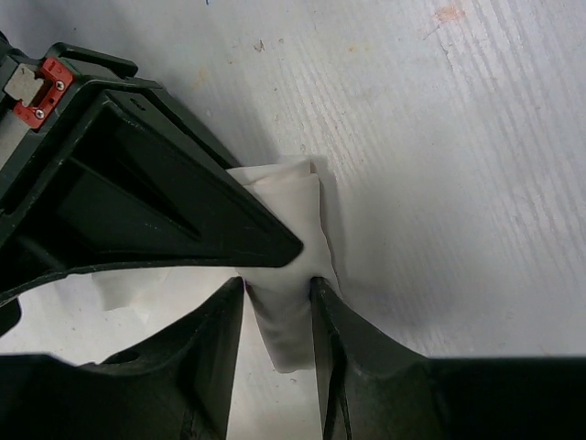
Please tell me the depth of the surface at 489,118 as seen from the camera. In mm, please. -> About 121 millimeters.
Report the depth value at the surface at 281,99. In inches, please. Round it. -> About 6 inches.
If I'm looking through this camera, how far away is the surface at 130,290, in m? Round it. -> About 0.19 meters.
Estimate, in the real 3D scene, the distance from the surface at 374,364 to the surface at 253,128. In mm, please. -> About 113 millimeters.
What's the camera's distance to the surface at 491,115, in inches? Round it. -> About 5 inches.
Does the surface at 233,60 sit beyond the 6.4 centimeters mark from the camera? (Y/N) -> Y.
